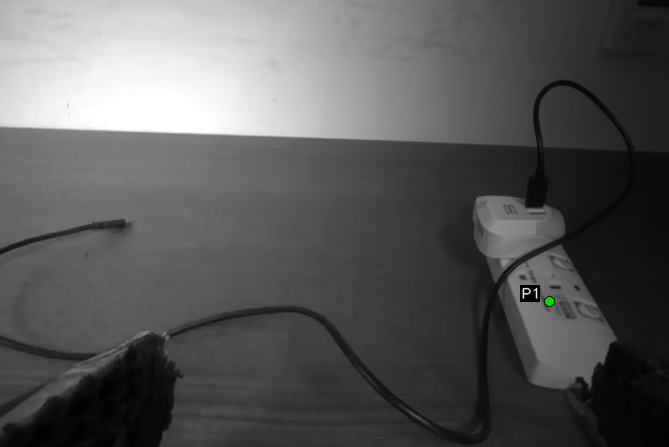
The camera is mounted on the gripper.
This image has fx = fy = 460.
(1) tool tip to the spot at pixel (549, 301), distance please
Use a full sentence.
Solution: The straight-line distance between the gripper tips and the spot at pixel (549, 301) is 263 mm.
